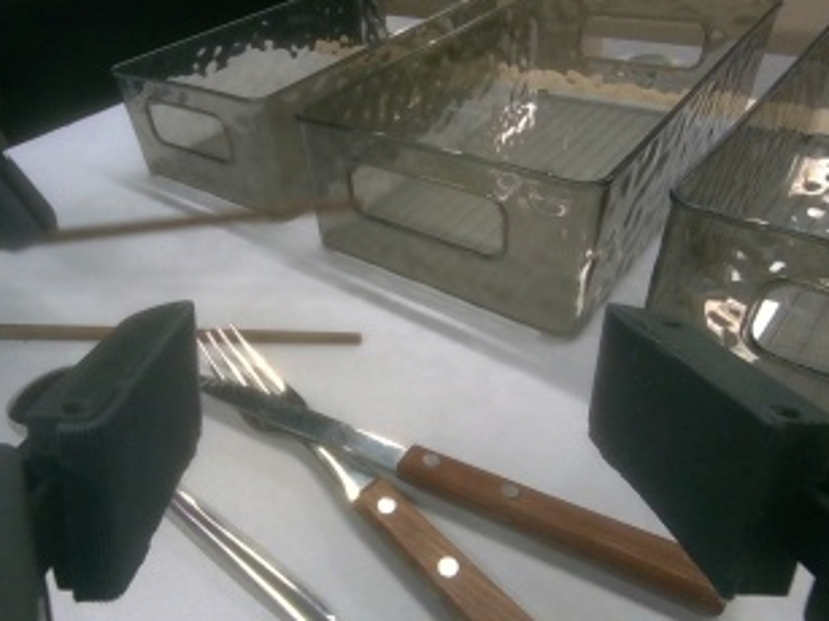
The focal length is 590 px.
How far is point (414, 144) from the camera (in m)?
0.246
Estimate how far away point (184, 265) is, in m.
0.336
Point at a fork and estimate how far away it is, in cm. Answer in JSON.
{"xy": [379, 511], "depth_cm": 18.7}
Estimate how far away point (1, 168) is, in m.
0.269
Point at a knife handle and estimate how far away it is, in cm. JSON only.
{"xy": [652, 560], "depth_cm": 16.5}
